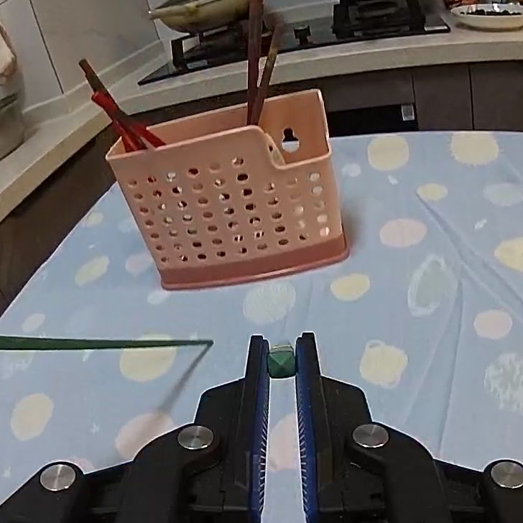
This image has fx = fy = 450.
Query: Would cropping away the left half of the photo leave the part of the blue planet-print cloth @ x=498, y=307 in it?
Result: yes
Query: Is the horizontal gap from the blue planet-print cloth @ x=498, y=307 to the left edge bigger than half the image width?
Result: yes
